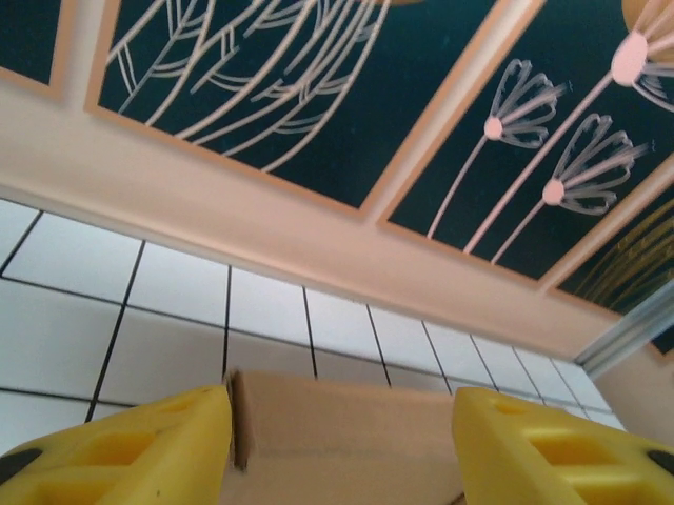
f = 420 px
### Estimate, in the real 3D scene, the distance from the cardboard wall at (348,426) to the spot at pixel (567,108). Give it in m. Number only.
0.466

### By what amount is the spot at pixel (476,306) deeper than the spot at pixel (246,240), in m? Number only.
0.158

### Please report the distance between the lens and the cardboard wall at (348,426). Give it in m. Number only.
0.204

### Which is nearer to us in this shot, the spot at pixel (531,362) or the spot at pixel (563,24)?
spot at pixel (563,24)

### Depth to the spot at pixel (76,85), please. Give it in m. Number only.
0.392

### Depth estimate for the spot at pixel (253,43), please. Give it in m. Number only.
0.393

